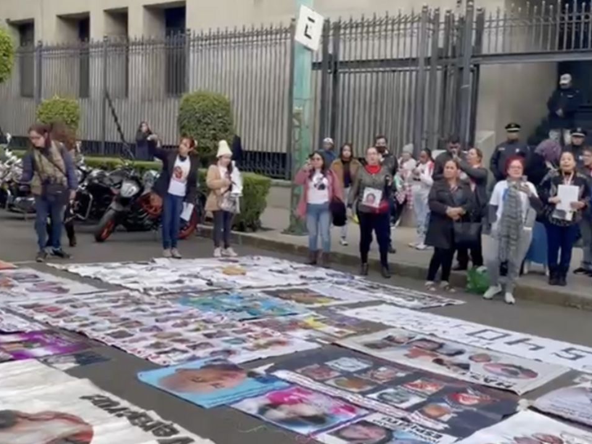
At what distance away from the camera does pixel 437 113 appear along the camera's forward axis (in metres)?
16.6

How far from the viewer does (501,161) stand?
531 inches

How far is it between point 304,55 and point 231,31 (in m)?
8.78

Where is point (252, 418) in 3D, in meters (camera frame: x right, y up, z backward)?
(-0.28, -1.28, -6.00)

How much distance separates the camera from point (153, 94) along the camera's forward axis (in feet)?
76.2

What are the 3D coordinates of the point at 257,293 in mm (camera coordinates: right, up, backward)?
(-440, -813, -10486)

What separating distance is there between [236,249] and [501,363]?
304 inches

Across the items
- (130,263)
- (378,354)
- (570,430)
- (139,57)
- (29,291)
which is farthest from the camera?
(139,57)

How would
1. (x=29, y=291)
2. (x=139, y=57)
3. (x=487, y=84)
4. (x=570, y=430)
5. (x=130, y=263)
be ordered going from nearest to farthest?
(x=570, y=430) → (x=29, y=291) → (x=130, y=263) → (x=487, y=84) → (x=139, y=57)

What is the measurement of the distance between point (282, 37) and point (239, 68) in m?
1.51

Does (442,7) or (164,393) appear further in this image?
(442,7)

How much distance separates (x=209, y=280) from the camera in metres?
11.2

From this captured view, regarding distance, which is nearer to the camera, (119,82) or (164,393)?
(164,393)

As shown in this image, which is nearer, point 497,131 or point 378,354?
point 378,354

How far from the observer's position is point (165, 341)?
790 cm

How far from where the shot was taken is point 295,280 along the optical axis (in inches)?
457

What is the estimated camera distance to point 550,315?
10.3 m

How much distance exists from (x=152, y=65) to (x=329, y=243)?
1123cm

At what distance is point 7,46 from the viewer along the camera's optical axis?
85.0 ft

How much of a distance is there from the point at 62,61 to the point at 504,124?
44.5 ft

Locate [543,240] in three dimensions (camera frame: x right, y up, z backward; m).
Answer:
(3.21, -0.24, -11.83)

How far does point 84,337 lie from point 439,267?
215 inches

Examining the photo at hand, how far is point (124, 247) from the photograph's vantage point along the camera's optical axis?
14236 mm
